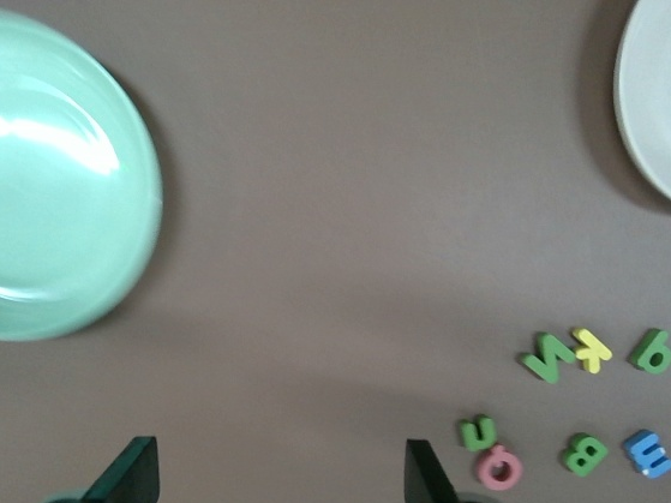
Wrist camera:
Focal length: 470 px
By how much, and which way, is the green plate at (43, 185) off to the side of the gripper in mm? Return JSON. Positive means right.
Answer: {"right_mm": -171}
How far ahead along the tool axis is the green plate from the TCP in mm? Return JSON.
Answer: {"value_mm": 162}
